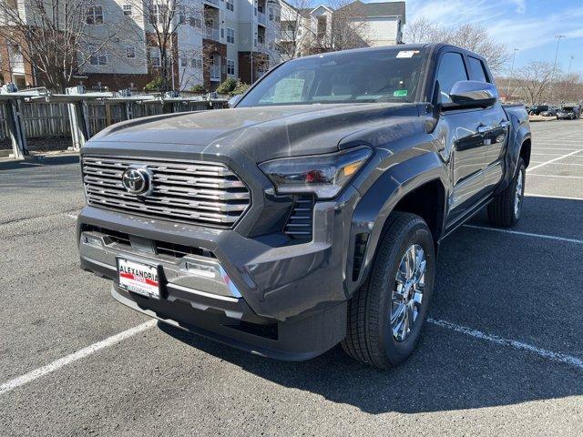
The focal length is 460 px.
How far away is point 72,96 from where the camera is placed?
14.0 m

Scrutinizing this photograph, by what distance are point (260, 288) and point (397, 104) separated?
1.75 meters

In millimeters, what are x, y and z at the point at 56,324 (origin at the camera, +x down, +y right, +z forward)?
(773, -1708, 3359)

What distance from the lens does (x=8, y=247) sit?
5.14 metres

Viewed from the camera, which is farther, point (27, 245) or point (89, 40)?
point (89, 40)

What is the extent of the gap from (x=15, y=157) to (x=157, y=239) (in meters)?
13.9

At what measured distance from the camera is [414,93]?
132 inches

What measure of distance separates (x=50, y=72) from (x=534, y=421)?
2397 cm

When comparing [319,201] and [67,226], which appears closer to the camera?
[319,201]

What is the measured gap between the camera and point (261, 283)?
2.03 meters

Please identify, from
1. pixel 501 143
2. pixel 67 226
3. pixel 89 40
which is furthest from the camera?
pixel 89 40

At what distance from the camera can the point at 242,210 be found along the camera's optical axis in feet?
6.94

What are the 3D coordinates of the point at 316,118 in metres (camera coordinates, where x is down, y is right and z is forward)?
(-0.53, 0.13, 2.45)

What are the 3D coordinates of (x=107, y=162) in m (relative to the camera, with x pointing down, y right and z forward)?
(-0.32, -1.06, 2.66)

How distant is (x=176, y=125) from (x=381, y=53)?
1.97m

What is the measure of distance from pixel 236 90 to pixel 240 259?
32870 millimetres

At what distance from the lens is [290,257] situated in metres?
2.04

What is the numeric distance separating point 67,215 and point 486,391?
5944mm

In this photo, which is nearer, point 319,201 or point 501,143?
point 319,201

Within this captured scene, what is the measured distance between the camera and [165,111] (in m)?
20.4

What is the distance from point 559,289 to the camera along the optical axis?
4.02m

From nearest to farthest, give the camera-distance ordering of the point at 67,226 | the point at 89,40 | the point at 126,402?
the point at 126,402
the point at 67,226
the point at 89,40

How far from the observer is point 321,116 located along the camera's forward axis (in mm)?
2533
